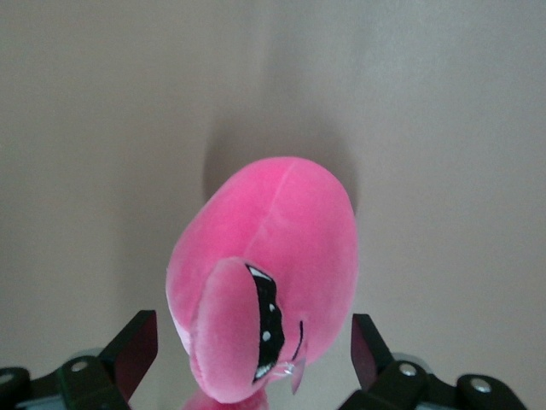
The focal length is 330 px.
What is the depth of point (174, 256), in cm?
22.6
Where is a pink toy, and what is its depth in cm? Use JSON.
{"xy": [262, 271], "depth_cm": 16.8}
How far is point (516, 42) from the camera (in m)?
0.248
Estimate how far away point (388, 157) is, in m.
0.289
